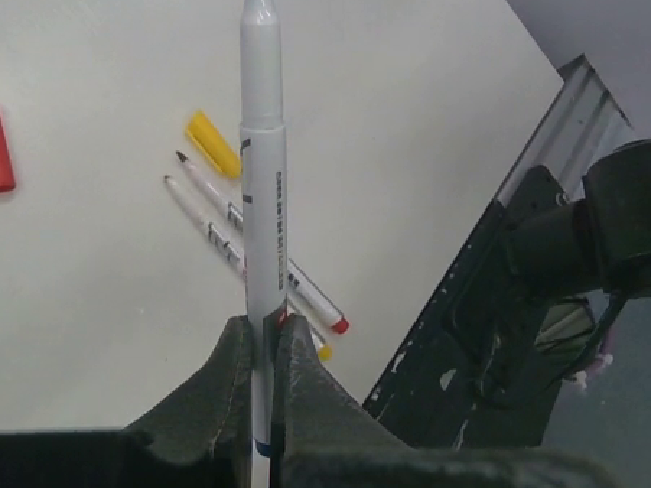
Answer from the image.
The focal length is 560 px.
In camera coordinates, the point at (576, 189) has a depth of 52.9 cm.
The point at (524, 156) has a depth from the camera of 49.3 cm.
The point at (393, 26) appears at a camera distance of 44.0 cm.
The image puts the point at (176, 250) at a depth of 28.1 cm.
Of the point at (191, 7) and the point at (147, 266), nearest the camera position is the point at (147, 266).
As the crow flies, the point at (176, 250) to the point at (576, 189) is 39.9 cm.
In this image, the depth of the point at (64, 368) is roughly 23.5 cm.
